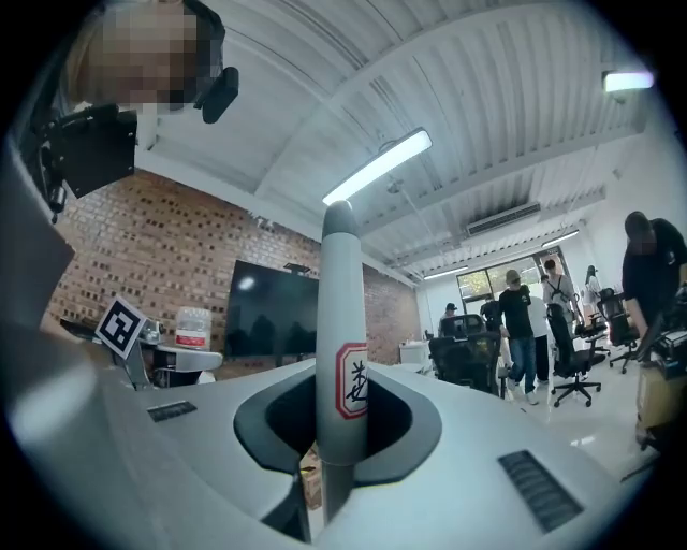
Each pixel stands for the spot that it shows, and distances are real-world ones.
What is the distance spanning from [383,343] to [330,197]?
295.6cm

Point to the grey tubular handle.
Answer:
[341, 323]

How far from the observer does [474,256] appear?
4.15m

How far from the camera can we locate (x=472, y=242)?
8.971 feet

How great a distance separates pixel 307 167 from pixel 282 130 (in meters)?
0.54

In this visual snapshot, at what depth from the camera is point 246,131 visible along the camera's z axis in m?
1.26

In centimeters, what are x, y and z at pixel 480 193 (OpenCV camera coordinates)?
(229.9, -127.7, 206.4)

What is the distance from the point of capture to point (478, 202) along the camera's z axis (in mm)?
2240

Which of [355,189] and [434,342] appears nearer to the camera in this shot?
[434,342]

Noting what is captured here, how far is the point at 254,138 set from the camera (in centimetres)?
135.2

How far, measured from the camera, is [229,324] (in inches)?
39.26

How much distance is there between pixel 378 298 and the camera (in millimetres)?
3474

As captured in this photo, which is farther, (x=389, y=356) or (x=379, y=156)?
(x=389, y=356)

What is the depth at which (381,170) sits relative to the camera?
139.6 cm

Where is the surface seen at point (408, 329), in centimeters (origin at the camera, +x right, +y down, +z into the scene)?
(190.5, 170.4, 433.6)

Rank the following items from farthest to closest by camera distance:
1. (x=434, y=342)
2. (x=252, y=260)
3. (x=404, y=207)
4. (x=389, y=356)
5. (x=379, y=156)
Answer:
(x=389, y=356)
(x=404, y=207)
(x=252, y=260)
(x=379, y=156)
(x=434, y=342)

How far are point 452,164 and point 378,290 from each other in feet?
8.96

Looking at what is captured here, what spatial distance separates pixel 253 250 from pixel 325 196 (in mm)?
1028
